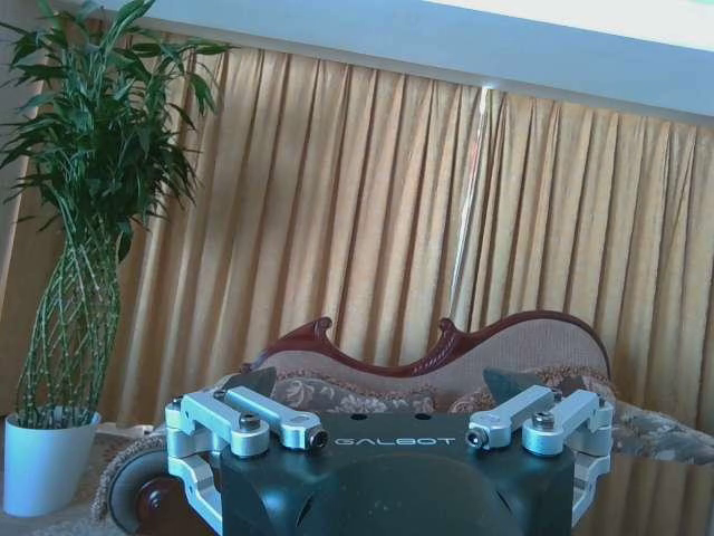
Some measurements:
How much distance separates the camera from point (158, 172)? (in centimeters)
187.6 cm

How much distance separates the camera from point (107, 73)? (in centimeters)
195.7 cm

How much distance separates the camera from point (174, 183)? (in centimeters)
201.3 cm

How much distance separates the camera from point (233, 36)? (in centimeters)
244.7 cm

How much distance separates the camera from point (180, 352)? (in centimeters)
248.4 cm

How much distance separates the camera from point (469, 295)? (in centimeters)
259.0 cm

